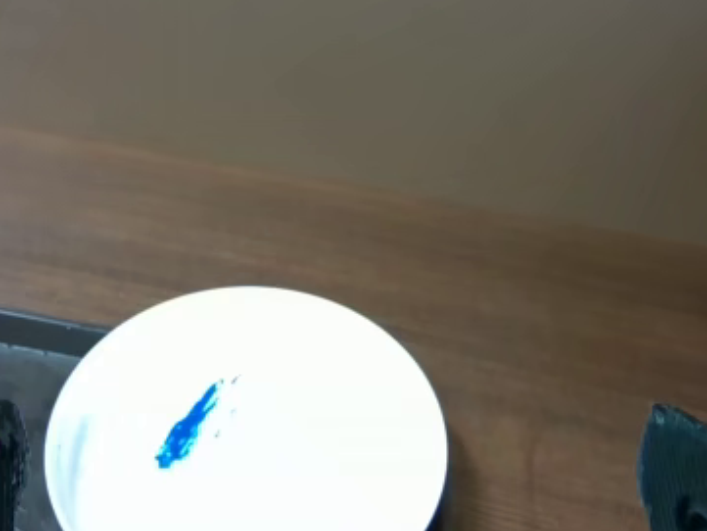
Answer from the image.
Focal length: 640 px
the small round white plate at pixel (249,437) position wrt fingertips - 4 centimeters left; 16 centimeters down; 16 centimeters forward.
